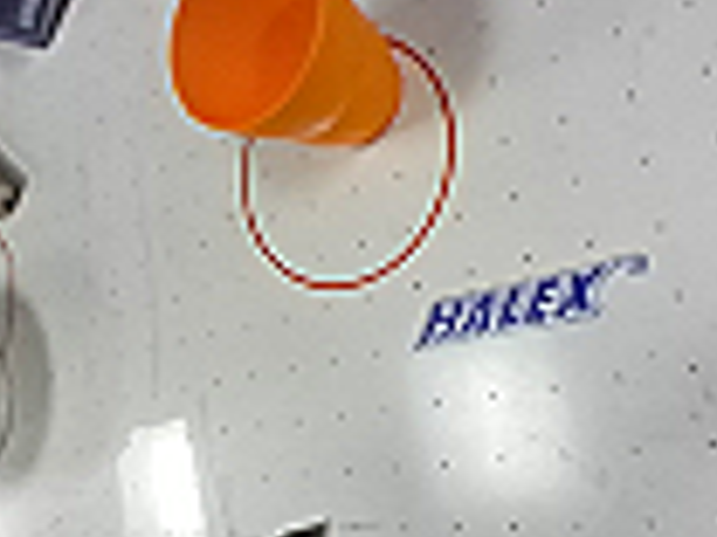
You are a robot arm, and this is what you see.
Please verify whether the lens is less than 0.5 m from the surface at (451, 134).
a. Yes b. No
a
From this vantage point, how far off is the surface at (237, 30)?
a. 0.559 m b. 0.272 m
b
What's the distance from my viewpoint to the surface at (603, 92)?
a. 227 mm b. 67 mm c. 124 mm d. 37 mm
a
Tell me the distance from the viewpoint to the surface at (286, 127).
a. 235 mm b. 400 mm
a
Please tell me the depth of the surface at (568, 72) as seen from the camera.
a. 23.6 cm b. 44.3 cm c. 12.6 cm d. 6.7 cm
a
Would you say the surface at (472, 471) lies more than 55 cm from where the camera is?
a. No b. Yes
a
